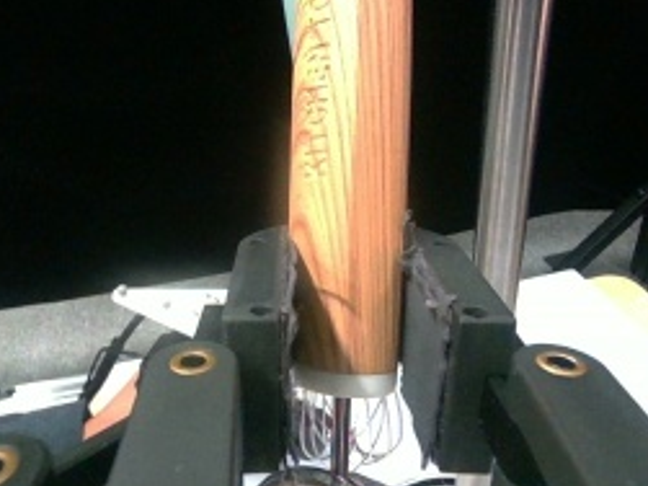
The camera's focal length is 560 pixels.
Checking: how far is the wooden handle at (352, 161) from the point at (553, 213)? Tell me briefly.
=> Looks like 5.5 ft.
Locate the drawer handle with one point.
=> This photo doesn't show any drawer handle.
